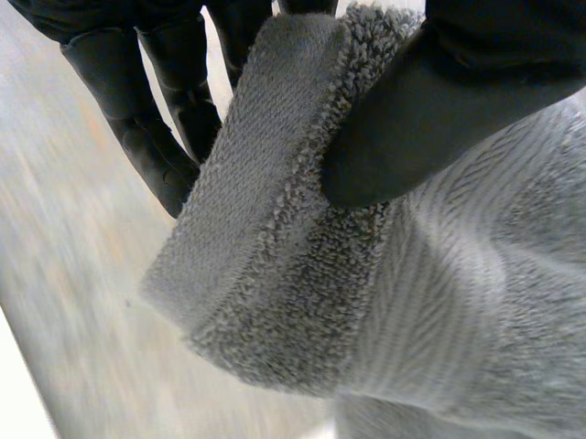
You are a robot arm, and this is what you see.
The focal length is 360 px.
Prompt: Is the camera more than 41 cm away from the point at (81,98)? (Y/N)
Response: Y

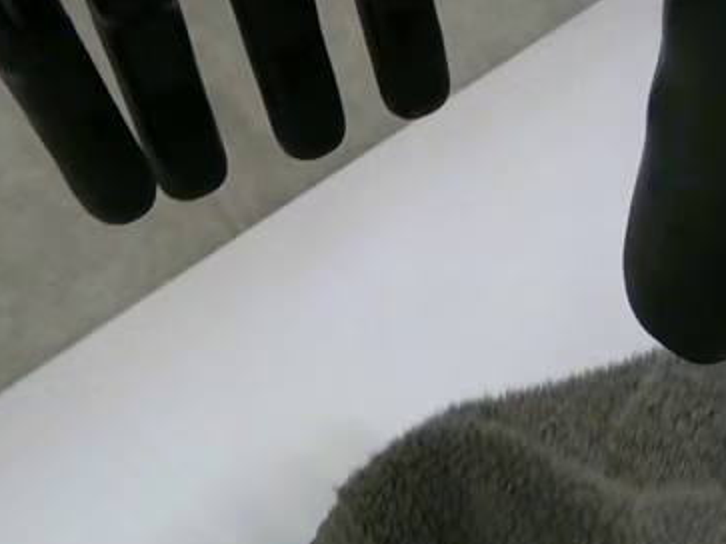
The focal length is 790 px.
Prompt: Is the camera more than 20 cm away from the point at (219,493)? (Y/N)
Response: Y

